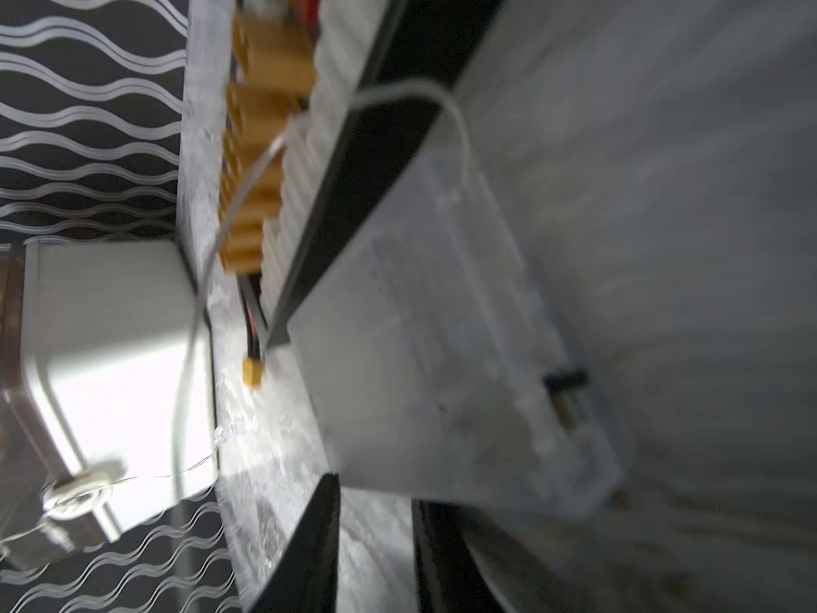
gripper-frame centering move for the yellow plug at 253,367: left by 8 cm and down by 4 cm
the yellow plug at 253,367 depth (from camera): 20 cm
